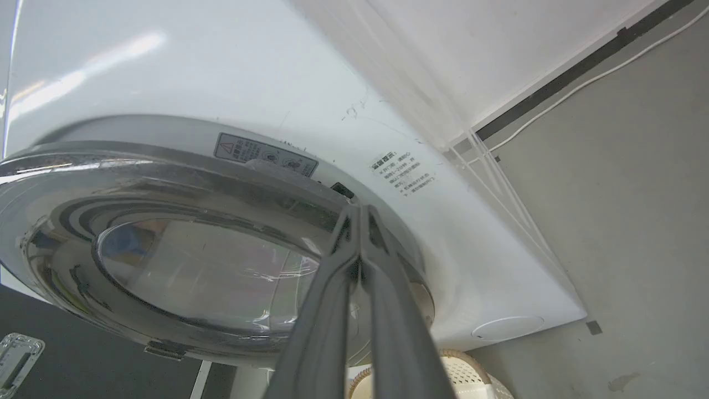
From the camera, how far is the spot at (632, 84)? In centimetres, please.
It's 58.3cm away.
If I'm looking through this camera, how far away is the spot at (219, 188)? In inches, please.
I'd estimate 6.1in.
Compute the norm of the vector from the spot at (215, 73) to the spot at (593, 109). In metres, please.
Close to 0.812m.
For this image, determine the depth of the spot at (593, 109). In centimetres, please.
It's 62.7cm away.
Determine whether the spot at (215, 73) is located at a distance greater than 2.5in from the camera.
yes
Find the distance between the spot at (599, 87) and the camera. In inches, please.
Estimated at 25.2in.
